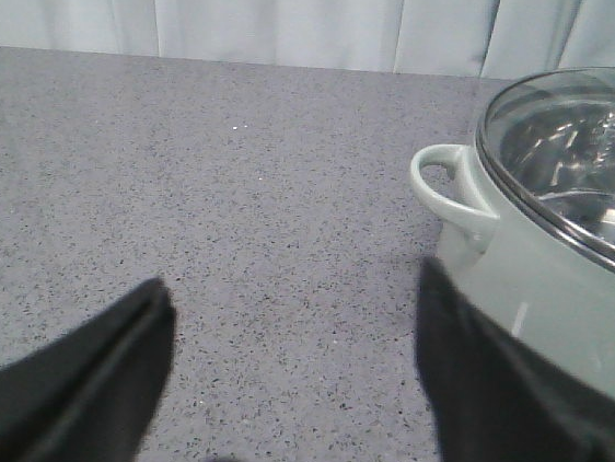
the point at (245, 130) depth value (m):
0.585
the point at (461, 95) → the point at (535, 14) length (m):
0.134
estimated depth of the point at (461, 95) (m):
0.674
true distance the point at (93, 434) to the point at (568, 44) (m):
0.754
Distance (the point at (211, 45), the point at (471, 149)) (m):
0.516
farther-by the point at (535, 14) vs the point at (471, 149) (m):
0.352
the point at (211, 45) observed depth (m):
0.724
